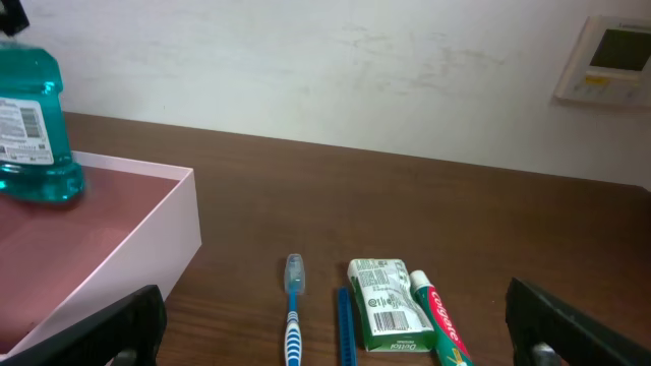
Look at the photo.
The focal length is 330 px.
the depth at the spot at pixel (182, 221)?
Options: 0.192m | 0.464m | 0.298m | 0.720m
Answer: 0.298m
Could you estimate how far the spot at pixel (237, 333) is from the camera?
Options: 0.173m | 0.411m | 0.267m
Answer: 0.267m
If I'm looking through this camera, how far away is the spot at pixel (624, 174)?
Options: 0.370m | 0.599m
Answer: 0.599m
